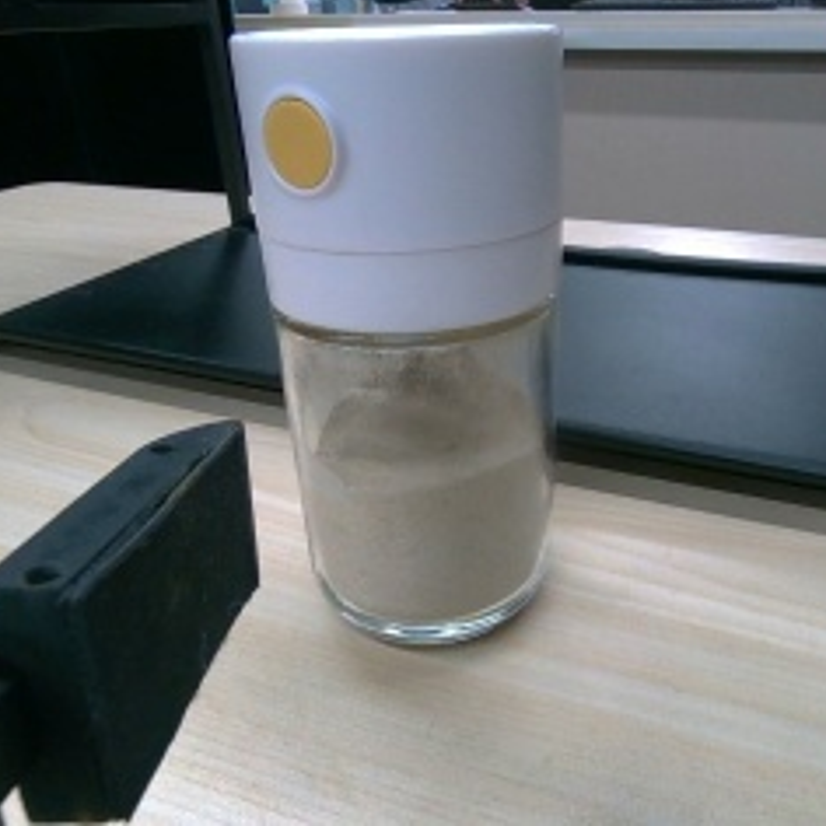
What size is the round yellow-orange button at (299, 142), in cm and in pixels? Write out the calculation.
True size ≈ 1.3 cm
Edges: (299, 99), (299, 187)
Size in pixels = 187 − 99 = 88 px
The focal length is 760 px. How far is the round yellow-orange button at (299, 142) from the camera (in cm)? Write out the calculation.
Distance from the camera = focal length × true size ÷ size in pixels = 760 × 1.3 ÷ 88 = 11.2 cm
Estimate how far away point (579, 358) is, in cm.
29.6
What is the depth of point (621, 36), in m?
1.422
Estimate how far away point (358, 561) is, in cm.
16.4
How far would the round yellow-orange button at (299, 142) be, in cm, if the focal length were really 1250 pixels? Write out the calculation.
Distance from the camera = focal length × true size ÷ size in pixels = 1250 × 1.3 ÷ 88 = 18.5 cm
